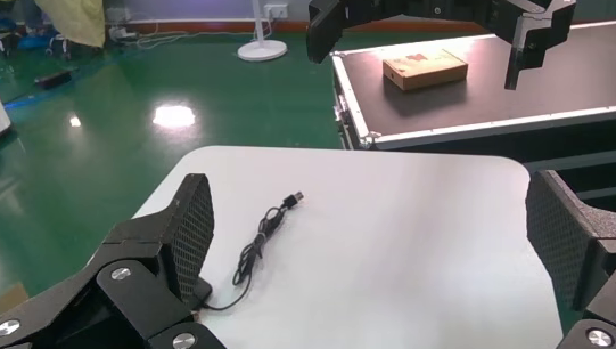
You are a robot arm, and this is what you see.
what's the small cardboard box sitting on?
the dark case with silver edges
How far into the scene is the black flight case at (559, 88), counting from the camera?
1.55m
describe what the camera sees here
Black gripper jaws frame a white tabletop with a bundled black USB cable on it, with a green floor and a dark metal-edged case holding a brown box behind.
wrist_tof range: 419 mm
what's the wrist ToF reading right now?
419 mm
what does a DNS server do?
It translates domain names into IP addresses.
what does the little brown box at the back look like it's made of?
cardboard
